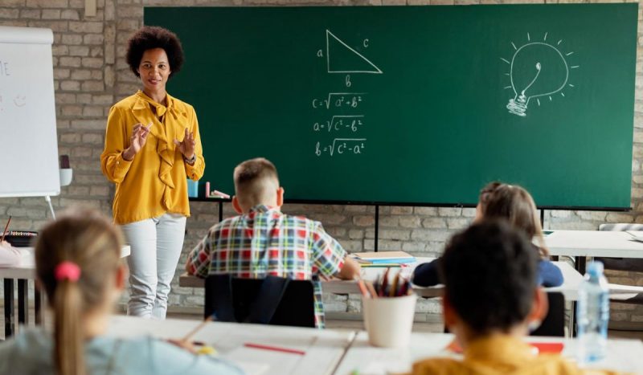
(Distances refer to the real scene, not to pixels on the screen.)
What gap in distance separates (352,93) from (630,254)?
2.20 m

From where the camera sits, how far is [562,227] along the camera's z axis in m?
5.39

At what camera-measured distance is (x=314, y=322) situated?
2443 mm

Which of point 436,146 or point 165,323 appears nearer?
point 165,323

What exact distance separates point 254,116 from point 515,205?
117 inches

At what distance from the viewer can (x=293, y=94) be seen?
5.27m

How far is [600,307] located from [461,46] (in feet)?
10.8

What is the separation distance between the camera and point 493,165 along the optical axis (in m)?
5.12

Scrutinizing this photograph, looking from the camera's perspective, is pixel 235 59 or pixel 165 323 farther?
pixel 235 59

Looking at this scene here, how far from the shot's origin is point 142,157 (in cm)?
381

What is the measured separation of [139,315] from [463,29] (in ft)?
9.58

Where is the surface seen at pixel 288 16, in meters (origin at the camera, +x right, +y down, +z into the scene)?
(-0.23, -1.21, 5.25)

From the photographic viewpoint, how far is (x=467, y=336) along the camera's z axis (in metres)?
1.38

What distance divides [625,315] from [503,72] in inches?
78.0

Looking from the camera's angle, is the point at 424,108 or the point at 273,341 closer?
the point at 273,341

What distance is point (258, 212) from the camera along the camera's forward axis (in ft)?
8.44

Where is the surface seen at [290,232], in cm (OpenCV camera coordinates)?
(-10, 15, 253)

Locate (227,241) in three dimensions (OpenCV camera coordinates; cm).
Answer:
(-32, 18, 253)

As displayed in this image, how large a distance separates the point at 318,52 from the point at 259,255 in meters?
2.99

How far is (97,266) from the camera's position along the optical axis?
1.35 meters

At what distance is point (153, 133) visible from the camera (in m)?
3.84
